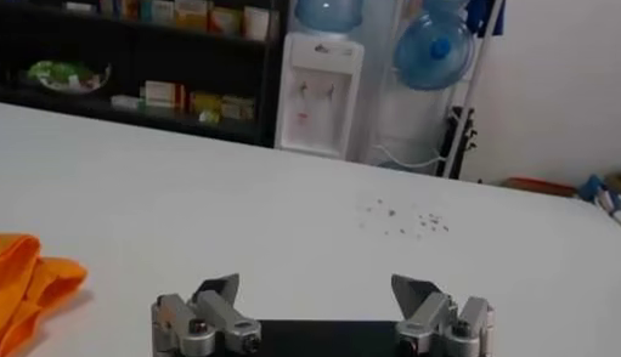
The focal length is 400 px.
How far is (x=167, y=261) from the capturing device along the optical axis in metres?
0.38

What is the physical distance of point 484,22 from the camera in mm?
1455

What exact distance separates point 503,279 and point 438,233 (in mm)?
93

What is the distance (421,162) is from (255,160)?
4.952 feet

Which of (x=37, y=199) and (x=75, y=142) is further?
(x=75, y=142)

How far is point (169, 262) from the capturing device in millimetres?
381

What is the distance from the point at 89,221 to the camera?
1.383ft

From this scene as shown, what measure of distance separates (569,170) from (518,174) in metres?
0.23

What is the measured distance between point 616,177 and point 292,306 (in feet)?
6.92

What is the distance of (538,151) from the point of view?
1.94 meters

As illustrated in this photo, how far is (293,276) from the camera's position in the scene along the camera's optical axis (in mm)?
390

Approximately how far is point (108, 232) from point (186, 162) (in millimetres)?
195

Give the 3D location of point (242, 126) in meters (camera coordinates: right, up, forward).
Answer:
(-0.306, 0.229, 1.795)

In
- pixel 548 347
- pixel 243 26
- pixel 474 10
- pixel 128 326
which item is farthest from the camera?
pixel 243 26

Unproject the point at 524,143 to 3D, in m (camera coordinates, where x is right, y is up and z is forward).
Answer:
(1.010, 0.163, 1.937)

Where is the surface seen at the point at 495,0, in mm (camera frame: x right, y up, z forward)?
(628, 606, 1405)

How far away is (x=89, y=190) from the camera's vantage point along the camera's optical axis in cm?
47.8

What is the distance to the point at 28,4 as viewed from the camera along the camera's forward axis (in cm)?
167.0

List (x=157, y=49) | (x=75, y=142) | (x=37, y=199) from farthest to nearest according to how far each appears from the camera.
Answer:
(x=157, y=49), (x=75, y=142), (x=37, y=199)

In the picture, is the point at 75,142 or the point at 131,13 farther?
the point at 131,13

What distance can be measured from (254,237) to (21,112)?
1.739 feet

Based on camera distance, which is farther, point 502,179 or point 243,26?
point 502,179

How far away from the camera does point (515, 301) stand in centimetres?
40.5
